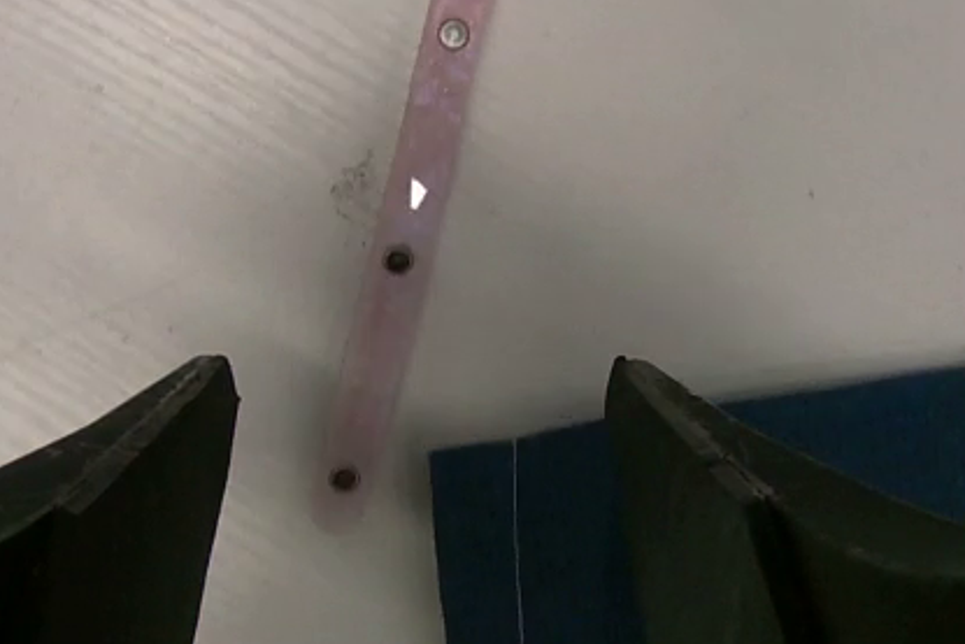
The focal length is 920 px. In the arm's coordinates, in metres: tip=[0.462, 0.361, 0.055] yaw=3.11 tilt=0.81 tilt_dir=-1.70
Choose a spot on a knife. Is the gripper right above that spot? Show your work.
Knife: at (419, 194)
Going straight down, the gripper lands at: (399, 340)
Offset right in the image ≈ 0.004 m
Offset up in the image ≈ 0.030 m
Image right, in the arm's axes = (cos(yaw), sin(yaw)) = (cos(3.11), sin(3.11)) = (-1.000, 0.032)
Image up, in the arm's axes = (-sin(yaw), cos(yaw)) = (-0.032, -1.000)
Move = offset right · image right + offset up · image up = 0.004 · (-1.000, 0.032) + 0.030 · (-0.032, -1.000) = (-0.005, -0.030) m
New position = tip + move = (0.462, 0.361) + (-0.005, -0.030) = (0.457, 0.331) m
Length of the move = √((-0.005)² + (-0.030)²) = 0.030 m
Lined up (within 0.02 m)? 0.030 ≥ 0.02, so no
